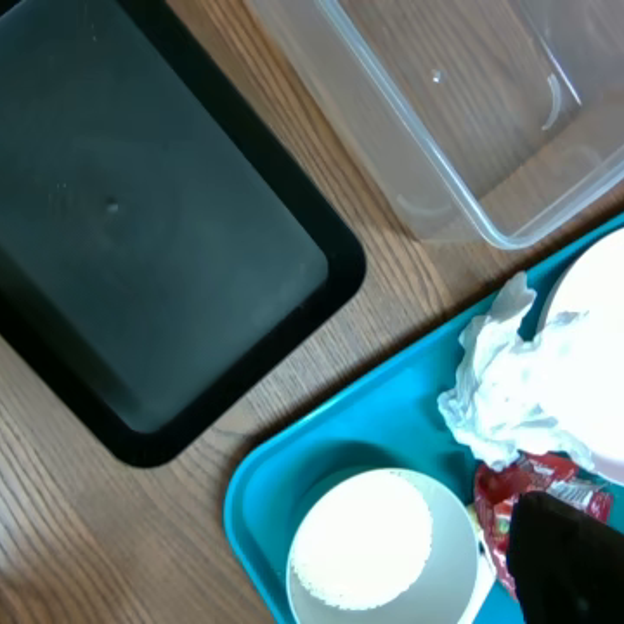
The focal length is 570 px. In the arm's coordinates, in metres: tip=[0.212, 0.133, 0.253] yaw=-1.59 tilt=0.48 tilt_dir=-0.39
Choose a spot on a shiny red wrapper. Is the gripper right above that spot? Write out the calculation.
Shiny red wrapper: at (545, 474)
Spot straight below the gripper: (165, 360)
Error right in the image ≈ 0.245 m
Error up in the image ≈ -0.072 m
Image right, in the arm's axes = (cos(yaw), sin(yaw)) = (cos(-1.59), sin(-1.59)) = (-0.019, -1.000)
Image up, in the arm's axes = (-sin(yaw), cos(yaw)) = (1.000, -0.019)
Move = error right × image right + error up × image up = 0.245 × (-0.019, -1.000) + (-0.072) × (1.000, -0.019) = (-0.077, -0.244) m
New position = tip + move = (0.212, 0.133) + (-0.077, -0.244) = (0.135, -0.111) m
Distance to move = √((-0.077)² + (-0.244)²) = 0.256 m
Lined up (within 0.02 m)? 0.256 ≥ 0.02, so no
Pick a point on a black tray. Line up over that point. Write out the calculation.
Black tray: at (91, 182)
Spot straight below the gripper: (165, 360)
Error right in the image ≈ -0.046 m
Error up in the image ≈ 0.108 m
Image right, in the arm's axes = (cos(yaw), sin(yaw)) = (cos(-1.59), sin(-1.59)) = (-0.019, -1.000)
Image up, in the arm's axes = (-sin(yaw), cos(yaw)) = (1.000, -0.019)
Move = error right × image right + error up × image up = -0.046 × (-0.019, -1.000) + 0.108 × (1.000, -0.019) = (0.109, 0.044) m
New position = tip + move = (0.212, 0.133) + (0.109, 0.044) = (0.321, 0.177) m
Distance to move = √(0.109² + 0.044²) = 0.118 m
Already lined up (within 0.02 m)? 0.118 ≥ 0.02, so no
